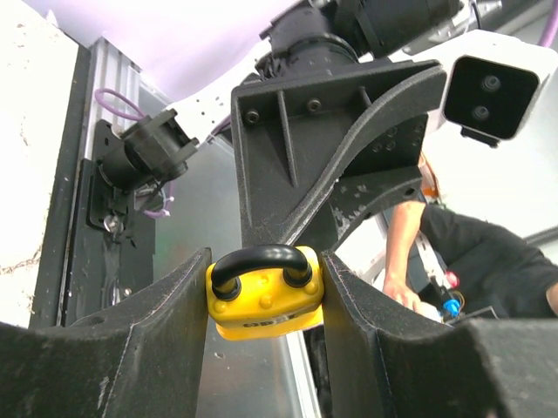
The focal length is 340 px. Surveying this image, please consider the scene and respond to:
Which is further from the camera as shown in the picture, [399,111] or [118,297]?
[118,297]

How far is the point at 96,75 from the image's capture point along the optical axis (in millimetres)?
590

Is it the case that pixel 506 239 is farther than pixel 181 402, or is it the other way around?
pixel 506 239

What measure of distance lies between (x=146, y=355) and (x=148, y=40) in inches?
28.81

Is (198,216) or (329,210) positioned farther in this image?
(198,216)

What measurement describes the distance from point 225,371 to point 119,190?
0.335 m

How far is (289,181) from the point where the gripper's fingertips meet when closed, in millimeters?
34

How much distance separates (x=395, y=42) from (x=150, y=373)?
231 mm

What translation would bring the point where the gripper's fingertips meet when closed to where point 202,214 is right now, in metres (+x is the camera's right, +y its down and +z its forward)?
(-0.153, -0.016, 0.542)

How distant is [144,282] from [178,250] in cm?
10.4

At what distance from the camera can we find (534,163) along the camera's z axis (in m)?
2.176

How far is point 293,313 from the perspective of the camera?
0.125m

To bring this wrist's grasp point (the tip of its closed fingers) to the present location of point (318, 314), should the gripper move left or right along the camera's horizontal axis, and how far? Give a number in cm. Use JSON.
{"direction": "right", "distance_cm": 2.1}

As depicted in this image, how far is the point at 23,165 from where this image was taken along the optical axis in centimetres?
40.7

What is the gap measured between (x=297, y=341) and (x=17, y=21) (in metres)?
0.783

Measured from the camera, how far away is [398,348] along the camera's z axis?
0.045 m

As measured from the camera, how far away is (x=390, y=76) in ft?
0.515

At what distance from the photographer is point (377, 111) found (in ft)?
0.488

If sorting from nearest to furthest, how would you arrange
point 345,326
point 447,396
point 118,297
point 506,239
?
point 447,396 → point 345,326 → point 118,297 → point 506,239

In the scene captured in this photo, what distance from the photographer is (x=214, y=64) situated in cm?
73.4

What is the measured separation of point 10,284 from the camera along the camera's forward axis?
34.2cm

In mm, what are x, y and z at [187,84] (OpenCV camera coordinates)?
(-209, -287, 761)

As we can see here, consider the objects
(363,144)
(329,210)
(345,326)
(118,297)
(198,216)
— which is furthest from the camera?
(198,216)

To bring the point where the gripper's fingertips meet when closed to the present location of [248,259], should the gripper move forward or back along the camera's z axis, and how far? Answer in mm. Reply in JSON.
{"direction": "back", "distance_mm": 38}

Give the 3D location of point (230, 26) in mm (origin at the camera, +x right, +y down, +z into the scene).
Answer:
(-100, -369, 670)

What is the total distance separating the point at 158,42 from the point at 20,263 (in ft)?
1.630

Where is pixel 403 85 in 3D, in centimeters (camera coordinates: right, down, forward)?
(5.4, -5.6, 15.0)
